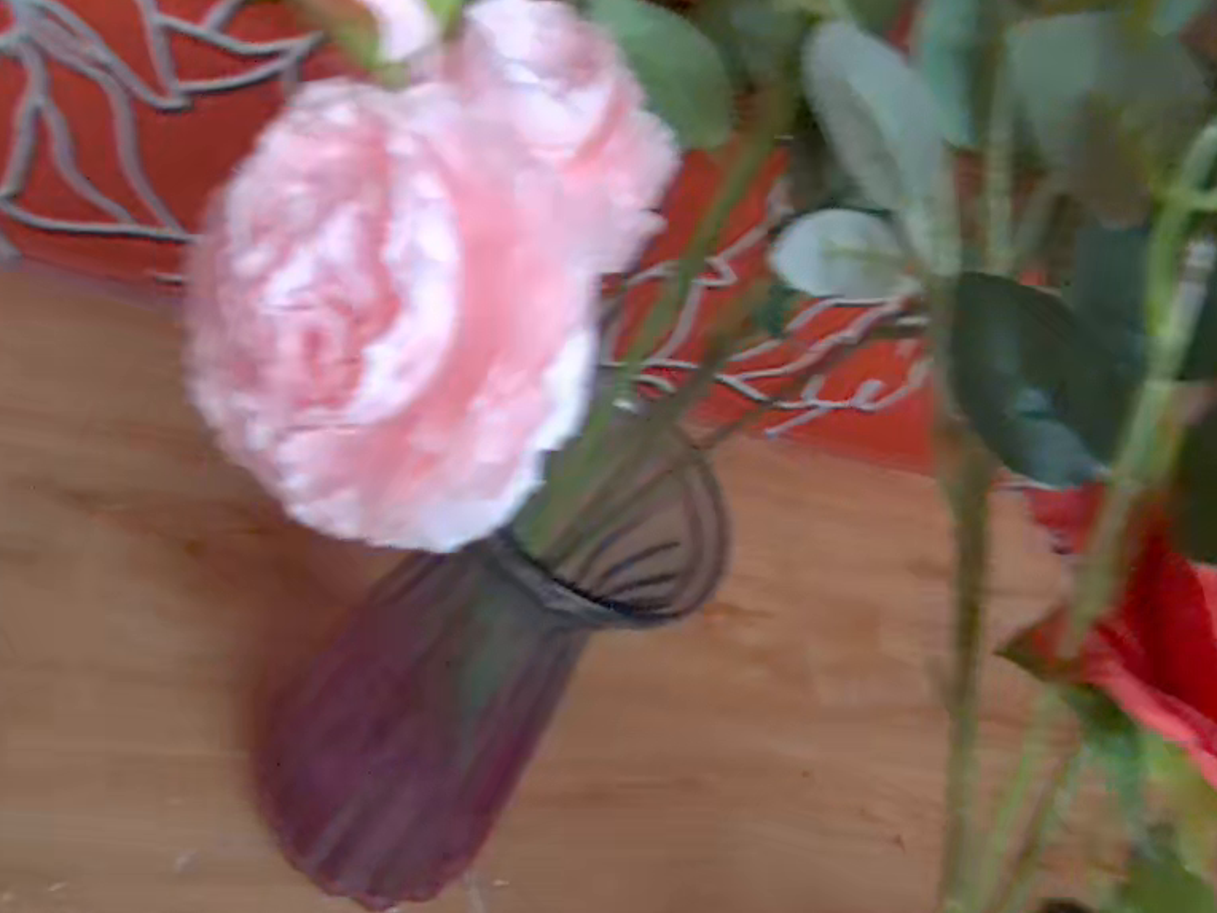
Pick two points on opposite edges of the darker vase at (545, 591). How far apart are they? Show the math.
Physical span ≈ 22.6 cm
Edge pixels: (293, 864), (685, 441)
Apparent span = √((685 − 293)² + (864 − 441)²) = 577 px
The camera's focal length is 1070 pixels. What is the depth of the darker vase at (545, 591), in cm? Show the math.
Depth = focal length × physical span / apparent span = 1070 × 22.6 / 577 = 41.9 cm
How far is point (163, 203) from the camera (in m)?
0.614
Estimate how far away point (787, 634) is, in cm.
66.5
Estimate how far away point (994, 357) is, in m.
0.209
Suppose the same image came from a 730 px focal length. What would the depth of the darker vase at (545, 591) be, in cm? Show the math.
Depth = focal length × physical span / apparent span = 730 × 22.6 / 577 = 28.6 cm
